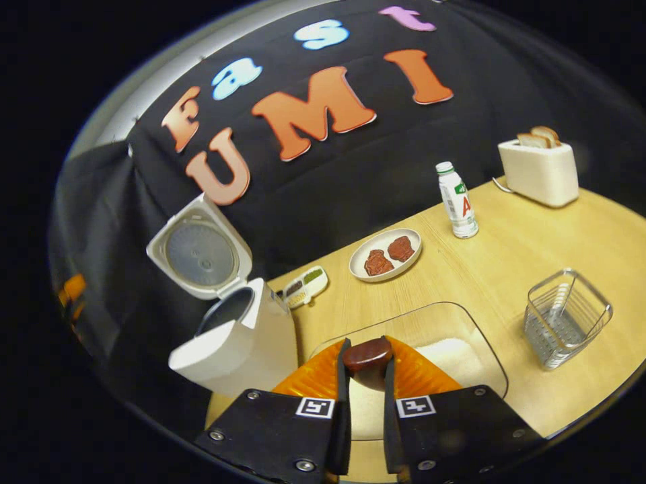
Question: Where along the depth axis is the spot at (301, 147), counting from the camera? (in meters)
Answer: 0.714 m, roughly.

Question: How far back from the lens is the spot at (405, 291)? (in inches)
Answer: I'd say 16.2 in.

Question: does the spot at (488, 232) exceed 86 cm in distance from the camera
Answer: Nope

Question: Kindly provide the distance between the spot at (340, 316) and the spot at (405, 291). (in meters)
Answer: Approximately 0.150 m.

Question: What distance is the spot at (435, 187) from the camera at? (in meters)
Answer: Its depth is about 0.701 m.

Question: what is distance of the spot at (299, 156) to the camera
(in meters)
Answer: That's 0.732 m.

